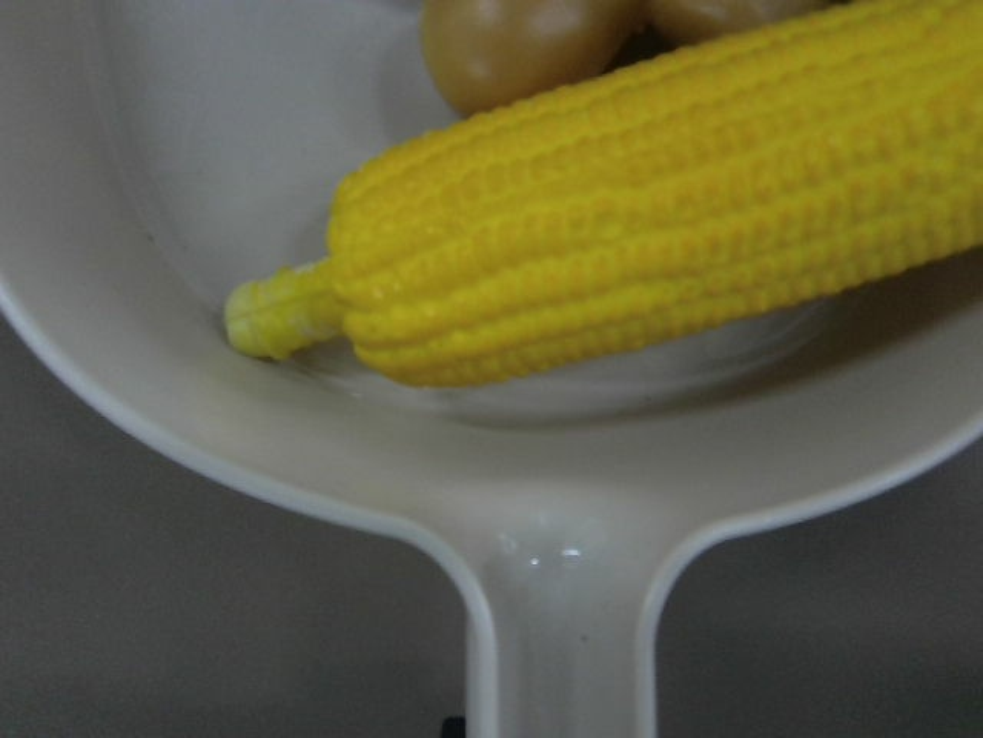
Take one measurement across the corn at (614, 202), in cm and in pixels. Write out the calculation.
True size ≈ 5.4 cm
Opposite edges: (581, 83), (653, 342)
Apparent size = sqrt((653 - 581)^2 + (342 - 83)^2) = 269 px
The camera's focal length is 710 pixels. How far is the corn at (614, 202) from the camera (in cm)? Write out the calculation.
Depth = focal length * true size / apparent size = 710 * 5.4 / 269 = 14.3 cm
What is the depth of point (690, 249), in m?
0.134
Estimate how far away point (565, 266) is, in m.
0.137
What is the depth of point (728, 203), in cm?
13.2
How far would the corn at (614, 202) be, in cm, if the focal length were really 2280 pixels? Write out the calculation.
Depth = focal length * true size / apparent size = 2280 * 5.4 / 269 = 45.8 cm
